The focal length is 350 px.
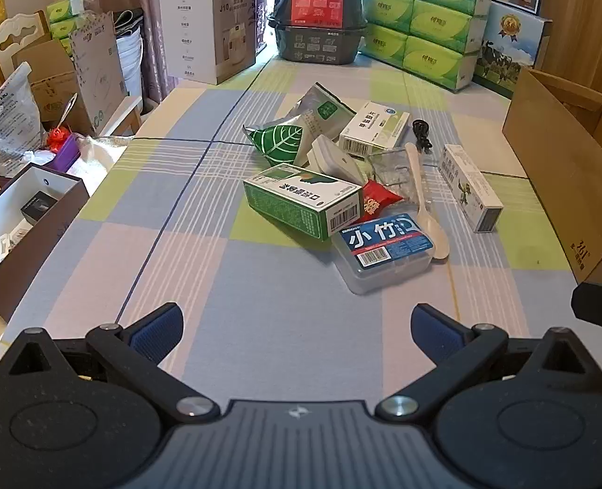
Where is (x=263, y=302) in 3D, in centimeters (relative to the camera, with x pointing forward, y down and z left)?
(29.4, 5.0, 3.2)

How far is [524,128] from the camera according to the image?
0.437 metres

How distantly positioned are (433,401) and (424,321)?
6.7 centimetres

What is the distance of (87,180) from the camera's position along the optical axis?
0.831 metres

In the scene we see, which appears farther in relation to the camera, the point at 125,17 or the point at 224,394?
the point at 125,17

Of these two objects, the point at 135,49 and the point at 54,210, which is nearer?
the point at 54,210

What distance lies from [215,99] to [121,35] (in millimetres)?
1074

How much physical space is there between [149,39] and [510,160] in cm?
162.2

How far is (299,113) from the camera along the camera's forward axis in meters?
0.443

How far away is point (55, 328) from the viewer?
257 millimetres

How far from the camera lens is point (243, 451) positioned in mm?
50

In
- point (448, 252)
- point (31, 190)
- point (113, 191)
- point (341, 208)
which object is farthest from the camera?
point (31, 190)

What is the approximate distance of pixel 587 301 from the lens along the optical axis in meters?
0.129

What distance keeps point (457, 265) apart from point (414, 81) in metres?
0.481

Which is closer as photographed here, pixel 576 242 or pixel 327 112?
pixel 576 242

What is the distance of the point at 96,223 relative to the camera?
348 millimetres

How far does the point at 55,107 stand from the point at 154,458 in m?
1.290

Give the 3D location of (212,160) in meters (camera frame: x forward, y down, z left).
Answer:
(0.433, -0.108, 0.115)

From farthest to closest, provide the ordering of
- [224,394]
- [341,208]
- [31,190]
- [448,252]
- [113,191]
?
[31,190] > [113,191] > [448,252] > [341,208] > [224,394]

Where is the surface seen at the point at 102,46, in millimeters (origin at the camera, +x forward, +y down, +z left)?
(1008, -736, 753)

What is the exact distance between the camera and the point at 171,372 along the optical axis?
24.6cm

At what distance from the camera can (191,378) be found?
9.62 inches

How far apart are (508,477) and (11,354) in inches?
4.42
